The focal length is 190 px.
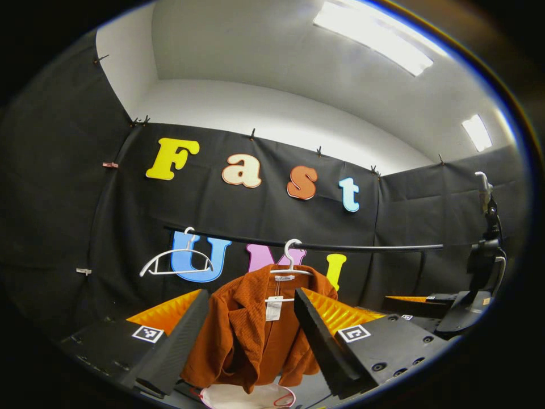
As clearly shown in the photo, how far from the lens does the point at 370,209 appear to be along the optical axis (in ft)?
3.972

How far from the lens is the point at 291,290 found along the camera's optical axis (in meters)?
0.452

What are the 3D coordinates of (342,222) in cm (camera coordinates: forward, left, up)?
(113.4, -46.6, -13.1)

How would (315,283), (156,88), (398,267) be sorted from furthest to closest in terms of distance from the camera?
(156,88) → (398,267) → (315,283)

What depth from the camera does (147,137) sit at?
94.8 cm

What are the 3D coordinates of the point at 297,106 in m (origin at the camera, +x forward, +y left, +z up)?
(1.930, -0.347, 1.364)

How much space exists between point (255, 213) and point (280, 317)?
2.202ft

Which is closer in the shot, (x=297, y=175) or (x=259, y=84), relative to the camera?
(x=297, y=175)

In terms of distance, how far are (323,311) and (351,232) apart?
45.26 inches

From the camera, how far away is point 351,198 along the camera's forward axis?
1168 millimetres

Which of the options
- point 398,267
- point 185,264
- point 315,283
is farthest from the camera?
point 398,267

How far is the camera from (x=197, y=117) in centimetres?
161.3

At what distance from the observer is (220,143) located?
1074 millimetres

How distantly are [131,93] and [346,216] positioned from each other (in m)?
2.650

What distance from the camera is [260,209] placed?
1.022m

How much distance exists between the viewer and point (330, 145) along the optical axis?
1.849 meters

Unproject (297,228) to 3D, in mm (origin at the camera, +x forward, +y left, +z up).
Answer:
(1055, -147, -160)

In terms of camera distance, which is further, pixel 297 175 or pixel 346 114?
pixel 346 114

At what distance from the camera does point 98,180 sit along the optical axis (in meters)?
0.688

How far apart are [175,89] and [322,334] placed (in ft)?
8.908

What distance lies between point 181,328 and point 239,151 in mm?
1128

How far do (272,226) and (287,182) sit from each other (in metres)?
0.324

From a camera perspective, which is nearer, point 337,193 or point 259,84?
point 337,193
